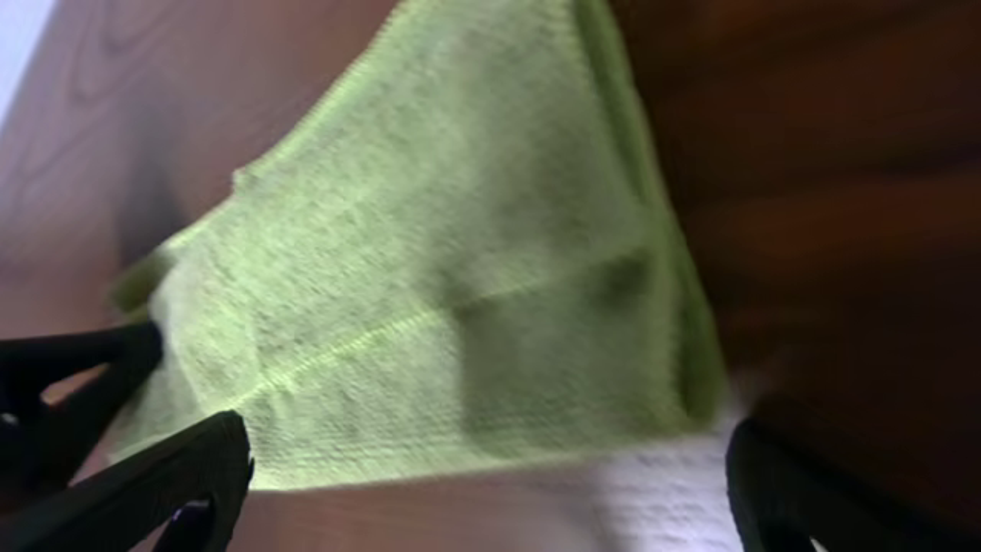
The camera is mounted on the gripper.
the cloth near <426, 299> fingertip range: 5.2 centimetres
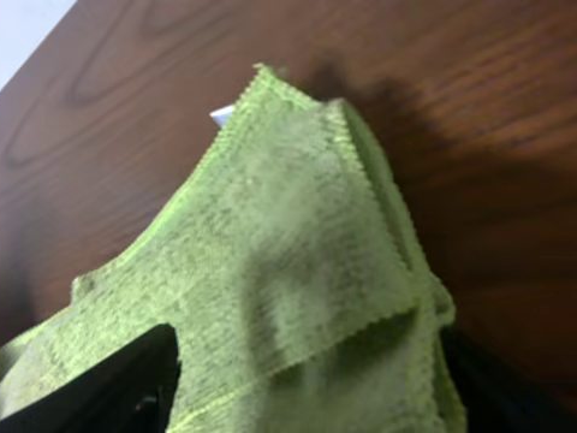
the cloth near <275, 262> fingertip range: 3.1 centimetres
